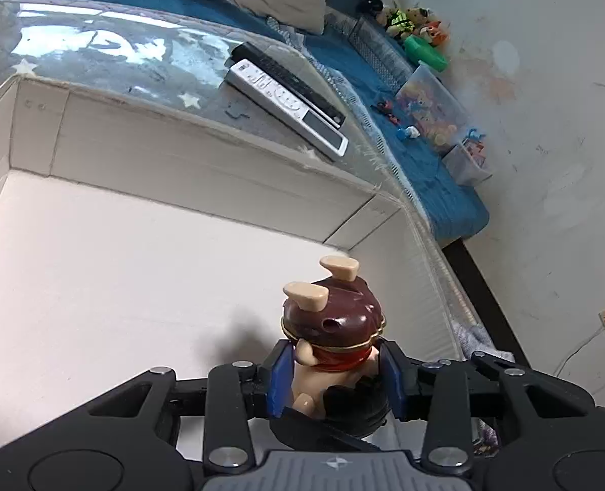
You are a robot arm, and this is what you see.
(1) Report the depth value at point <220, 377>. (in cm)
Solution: About 9.6 centimeters from the camera.
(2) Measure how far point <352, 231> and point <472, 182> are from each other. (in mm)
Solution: Roughly 1597 millimeters.
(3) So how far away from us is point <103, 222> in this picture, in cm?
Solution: Its depth is about 20.0 centimeters.
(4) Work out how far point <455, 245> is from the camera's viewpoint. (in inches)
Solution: Looks like 73.8 inches.
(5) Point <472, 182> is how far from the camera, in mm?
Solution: It's roughly 1661 millimeters from the lens.
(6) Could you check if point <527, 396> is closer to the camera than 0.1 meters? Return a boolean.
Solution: true
